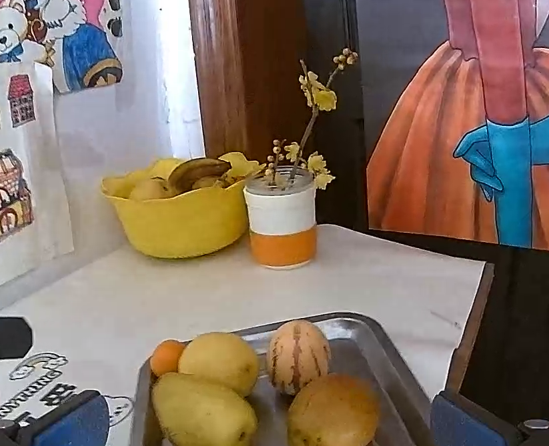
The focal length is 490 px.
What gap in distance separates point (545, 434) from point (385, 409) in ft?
0.87

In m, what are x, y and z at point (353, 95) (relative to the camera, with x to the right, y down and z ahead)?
(0.137, -0.226, 0.848)

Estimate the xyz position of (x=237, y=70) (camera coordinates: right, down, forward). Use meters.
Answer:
(-0.053, -0.220, 0.693)

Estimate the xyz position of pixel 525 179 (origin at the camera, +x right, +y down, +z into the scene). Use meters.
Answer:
(0.419, -0.081, 0.759)

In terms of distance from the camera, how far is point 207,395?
0.29 meters

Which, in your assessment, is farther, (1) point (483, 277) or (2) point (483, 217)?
(2) point (483, 217)

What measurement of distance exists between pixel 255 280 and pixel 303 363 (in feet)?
0.76

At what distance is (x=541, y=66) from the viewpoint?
0.69 m

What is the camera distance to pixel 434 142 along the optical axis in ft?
2.67

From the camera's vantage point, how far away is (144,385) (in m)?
0.37

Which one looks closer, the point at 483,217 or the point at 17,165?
the point at 17,165

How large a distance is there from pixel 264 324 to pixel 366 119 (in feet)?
1.65

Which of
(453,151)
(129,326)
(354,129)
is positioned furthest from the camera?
(354,129)

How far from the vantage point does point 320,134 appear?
0.90m

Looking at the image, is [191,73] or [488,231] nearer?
[191,73]

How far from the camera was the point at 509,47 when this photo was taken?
704 mm

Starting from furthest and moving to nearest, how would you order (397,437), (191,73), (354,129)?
(354,129) > (191,73) > (397,437)

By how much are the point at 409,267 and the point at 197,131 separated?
386mm

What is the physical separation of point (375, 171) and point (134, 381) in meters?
0.61

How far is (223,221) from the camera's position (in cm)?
60.8

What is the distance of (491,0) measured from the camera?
0.69 m

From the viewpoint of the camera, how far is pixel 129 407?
0.36m

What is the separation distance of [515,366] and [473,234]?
0.29 m
